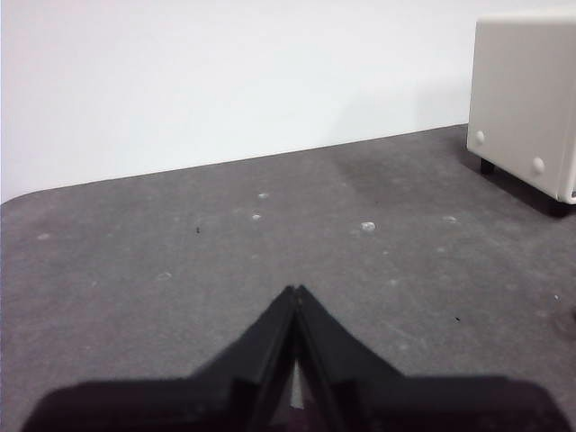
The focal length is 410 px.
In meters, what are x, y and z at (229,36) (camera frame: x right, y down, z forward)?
(-0.107, -0.294, 0.668)

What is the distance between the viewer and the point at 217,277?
41.8 cm

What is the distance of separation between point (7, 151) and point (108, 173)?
15.8cm

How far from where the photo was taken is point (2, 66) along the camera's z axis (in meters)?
0.629

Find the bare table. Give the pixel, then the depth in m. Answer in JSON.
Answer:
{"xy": [181, 271], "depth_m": 0.436}

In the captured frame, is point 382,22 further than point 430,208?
Yes

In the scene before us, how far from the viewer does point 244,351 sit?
0.088 meters

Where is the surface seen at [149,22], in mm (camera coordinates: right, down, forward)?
(-226, -304, 640)

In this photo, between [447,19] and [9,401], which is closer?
[9,401]

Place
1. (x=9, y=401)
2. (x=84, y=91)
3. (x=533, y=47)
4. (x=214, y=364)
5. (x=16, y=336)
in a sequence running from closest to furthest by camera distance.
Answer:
(x=214, y=364), (x=9, y=401), (x=16, y=336), (x=533, y=47), (x=84, y=91)

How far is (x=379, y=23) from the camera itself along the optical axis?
0.698 m

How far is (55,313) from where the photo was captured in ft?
1.290

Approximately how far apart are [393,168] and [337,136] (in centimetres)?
17.7

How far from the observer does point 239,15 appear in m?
0.658

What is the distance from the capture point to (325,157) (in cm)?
71.8

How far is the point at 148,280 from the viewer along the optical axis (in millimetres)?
427

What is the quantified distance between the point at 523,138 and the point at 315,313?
453mm

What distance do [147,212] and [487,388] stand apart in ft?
1.911
